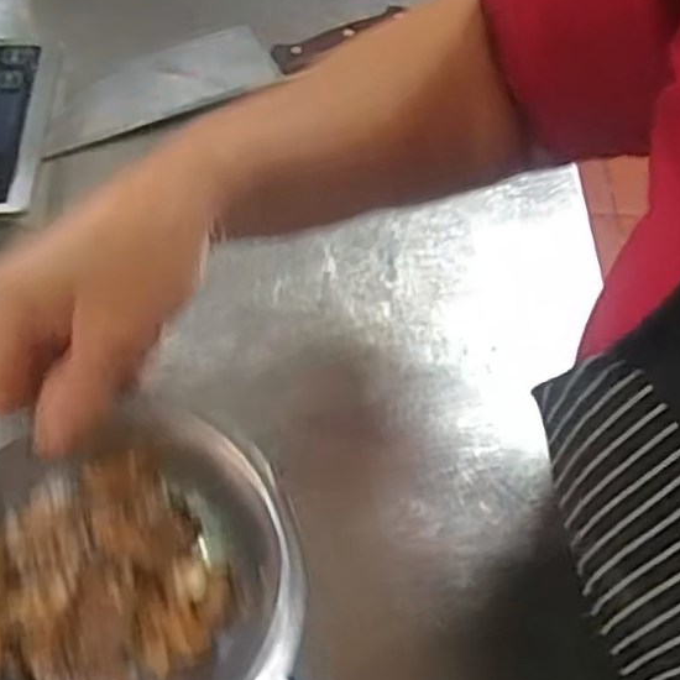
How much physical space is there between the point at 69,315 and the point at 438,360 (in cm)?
26.1

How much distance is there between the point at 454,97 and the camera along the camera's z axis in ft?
1.21

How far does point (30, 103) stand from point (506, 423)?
1.217ft

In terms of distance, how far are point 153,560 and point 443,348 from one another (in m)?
0.25

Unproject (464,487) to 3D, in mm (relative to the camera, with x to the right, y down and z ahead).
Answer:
(65, 76, 477)

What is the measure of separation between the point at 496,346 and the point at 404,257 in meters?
0.08

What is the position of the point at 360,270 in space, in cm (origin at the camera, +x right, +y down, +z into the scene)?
(1.2, -4.5, 54.2)

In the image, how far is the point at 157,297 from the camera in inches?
12.42

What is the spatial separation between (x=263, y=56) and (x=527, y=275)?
0.25 metres

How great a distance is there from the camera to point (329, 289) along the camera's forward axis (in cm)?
53.4

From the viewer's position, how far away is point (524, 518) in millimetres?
469

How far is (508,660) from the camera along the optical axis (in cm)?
44.1

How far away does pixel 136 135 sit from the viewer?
57.9cm

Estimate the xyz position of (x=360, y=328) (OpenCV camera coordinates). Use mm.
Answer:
(12, -9, 525)

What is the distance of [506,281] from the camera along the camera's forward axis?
54.3 centimetres

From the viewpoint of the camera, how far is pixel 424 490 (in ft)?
1.56

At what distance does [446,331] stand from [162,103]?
248mm

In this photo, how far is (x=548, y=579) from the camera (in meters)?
0.45
